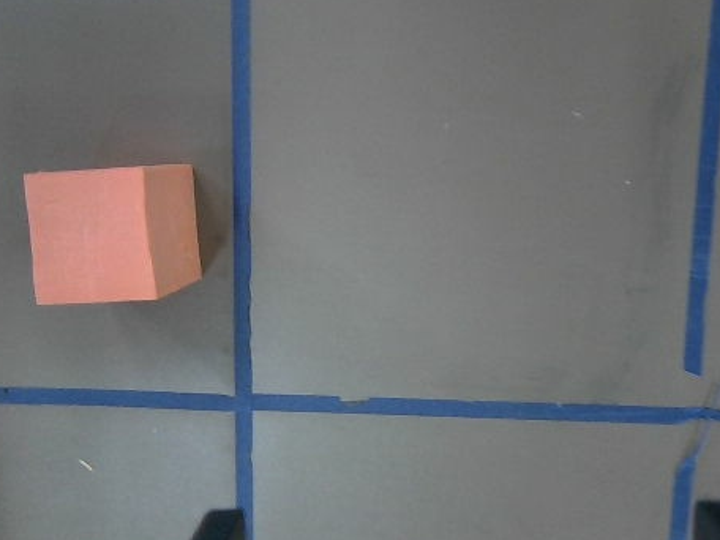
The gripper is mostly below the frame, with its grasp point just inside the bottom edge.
Q: Say how far the tool tip is from the orange block. A rough figure will do.
A: 24 cm.
